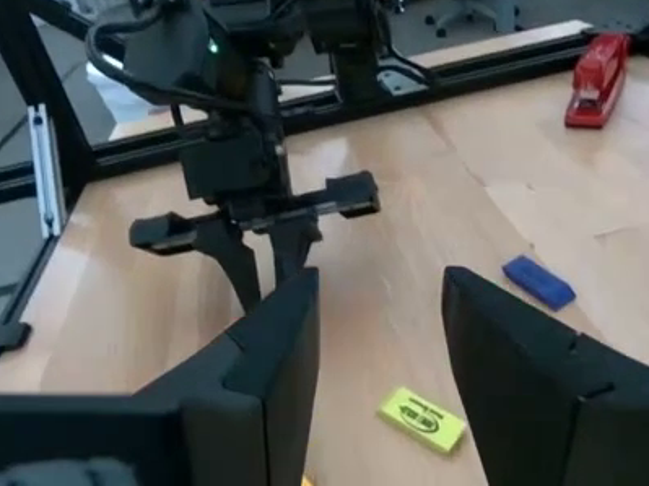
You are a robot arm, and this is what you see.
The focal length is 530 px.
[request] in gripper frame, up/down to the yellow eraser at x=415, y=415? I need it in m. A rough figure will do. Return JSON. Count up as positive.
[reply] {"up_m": -0.16}
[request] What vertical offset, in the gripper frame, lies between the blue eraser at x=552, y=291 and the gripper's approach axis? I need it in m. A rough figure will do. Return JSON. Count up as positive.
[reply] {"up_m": -0.13}
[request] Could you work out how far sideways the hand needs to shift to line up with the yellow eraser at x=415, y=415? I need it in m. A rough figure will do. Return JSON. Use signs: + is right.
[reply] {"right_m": 0.04}
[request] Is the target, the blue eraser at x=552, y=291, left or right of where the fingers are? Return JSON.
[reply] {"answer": "right"}
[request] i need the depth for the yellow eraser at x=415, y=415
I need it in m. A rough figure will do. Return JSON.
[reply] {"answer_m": 0.29}
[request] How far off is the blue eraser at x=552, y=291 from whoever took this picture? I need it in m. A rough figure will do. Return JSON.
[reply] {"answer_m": 0.35}
